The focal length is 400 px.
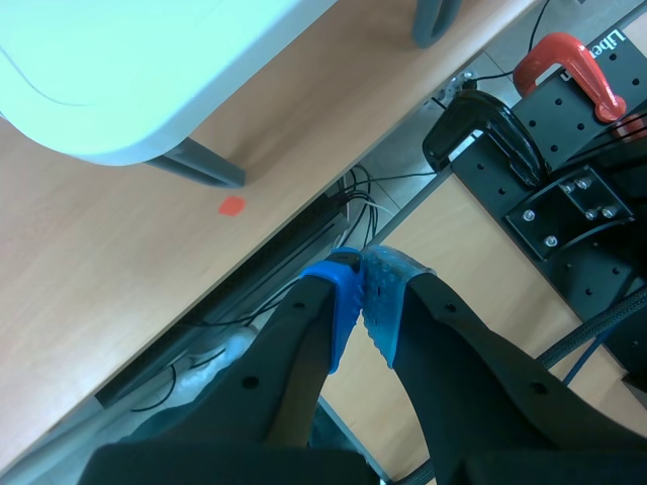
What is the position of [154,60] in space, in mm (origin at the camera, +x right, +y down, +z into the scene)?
(-80, -89, 183)

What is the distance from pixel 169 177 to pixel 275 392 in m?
0.398

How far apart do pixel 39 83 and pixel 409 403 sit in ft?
1.211

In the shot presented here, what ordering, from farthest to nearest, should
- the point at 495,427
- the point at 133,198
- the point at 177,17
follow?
the point at 133,198
the point at 177,17
the point at 495,427

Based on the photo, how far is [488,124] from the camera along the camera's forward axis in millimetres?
353

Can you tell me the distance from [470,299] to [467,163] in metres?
0.128

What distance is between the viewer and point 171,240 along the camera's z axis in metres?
0.423

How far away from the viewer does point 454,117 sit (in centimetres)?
39.4

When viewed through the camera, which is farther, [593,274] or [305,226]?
[305,226]

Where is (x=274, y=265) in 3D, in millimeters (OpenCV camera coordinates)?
(-76, 21, 579)

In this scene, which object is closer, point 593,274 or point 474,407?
point 474,407

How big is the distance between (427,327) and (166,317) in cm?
39.3

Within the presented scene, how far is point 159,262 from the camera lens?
16.75 inches

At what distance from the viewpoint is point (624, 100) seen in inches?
13.72

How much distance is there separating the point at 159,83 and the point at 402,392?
330 millimetres

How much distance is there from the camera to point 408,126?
1.019 m

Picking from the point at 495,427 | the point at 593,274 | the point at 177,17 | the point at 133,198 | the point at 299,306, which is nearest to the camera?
the point at 495,427

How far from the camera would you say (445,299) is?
96mm

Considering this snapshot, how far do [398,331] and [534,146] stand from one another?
0.294 metres

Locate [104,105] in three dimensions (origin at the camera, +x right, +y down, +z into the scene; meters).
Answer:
(-0.105, -0.069, 0.185)

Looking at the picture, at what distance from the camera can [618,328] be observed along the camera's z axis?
352 millimetres

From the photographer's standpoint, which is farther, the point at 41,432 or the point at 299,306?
the point at 41,432

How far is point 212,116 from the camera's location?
410 mm
